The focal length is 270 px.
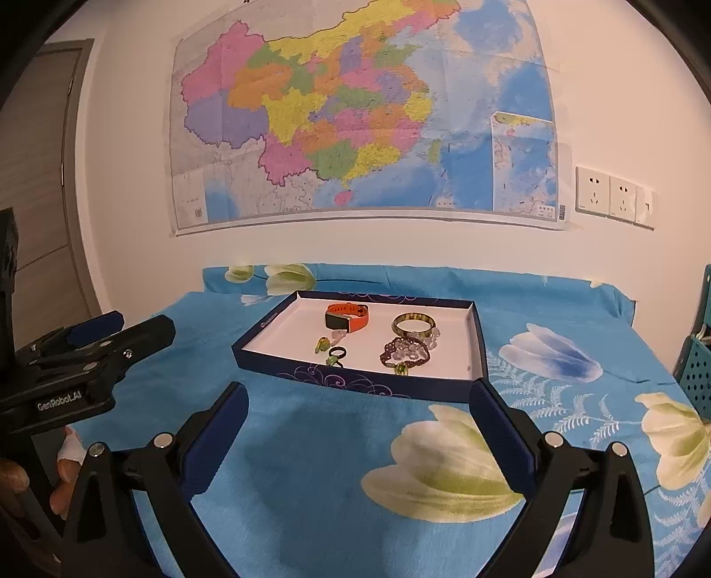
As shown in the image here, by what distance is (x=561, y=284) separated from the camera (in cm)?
42.0

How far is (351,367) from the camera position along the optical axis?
319 mm

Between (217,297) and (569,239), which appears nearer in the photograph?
(569,239)

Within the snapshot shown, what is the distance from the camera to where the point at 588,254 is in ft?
1.290

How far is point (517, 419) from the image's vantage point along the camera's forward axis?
0.239ft

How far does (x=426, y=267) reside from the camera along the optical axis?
1.638 feet

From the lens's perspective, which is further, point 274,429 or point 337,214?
point 337,214

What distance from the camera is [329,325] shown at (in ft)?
1.314

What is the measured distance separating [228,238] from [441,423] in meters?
0.597

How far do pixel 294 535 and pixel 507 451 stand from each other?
0.166 m

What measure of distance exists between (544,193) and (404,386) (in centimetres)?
42.9

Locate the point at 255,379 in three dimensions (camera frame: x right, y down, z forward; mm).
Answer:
(-122, 87, 305)

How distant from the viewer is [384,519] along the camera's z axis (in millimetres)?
153

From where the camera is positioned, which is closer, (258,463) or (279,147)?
(258,463)

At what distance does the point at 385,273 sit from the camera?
1.665ft

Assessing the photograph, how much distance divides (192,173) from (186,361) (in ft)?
1.620

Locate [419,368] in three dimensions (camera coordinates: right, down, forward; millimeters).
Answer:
(73, 71, 308)

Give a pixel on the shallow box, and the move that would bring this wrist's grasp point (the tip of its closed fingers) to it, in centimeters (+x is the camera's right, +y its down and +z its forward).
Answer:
[356,378], offset (-0.2, 3.6, 14.3)
